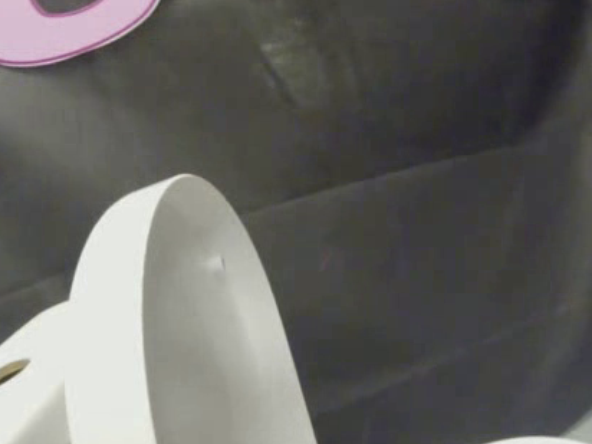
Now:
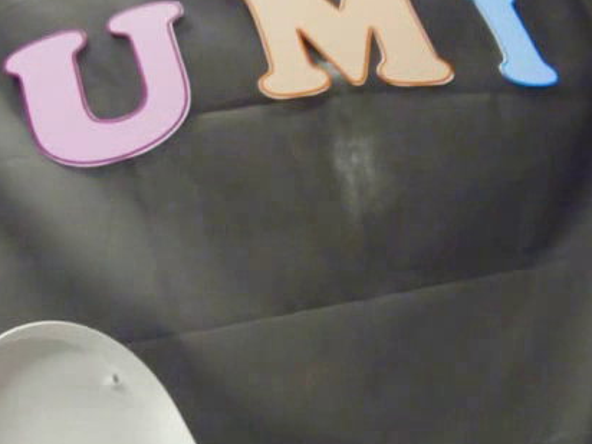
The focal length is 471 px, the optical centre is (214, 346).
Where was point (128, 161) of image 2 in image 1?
[93, 53]
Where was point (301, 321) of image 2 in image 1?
[309, 210]
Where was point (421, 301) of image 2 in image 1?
[424, 182]
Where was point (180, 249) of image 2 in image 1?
[167, 142]
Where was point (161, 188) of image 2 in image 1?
[134, 78]
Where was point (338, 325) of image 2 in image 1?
[347, 211]
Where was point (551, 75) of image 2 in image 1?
out of view
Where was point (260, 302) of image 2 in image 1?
[264, 193]
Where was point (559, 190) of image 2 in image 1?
[536, 76]
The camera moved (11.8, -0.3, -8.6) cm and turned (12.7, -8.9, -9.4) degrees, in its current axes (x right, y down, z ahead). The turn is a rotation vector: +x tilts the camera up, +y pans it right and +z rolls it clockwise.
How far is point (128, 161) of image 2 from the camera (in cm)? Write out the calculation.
Same point in image 1: (93, 53)
Lens distortion: too large to triangulate
Depth ~ 64.8 cm
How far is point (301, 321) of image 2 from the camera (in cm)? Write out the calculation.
Same point in image 1: (309, 210)
Lens distortion: too large to triangulate
Depth ~ 69.7 cm
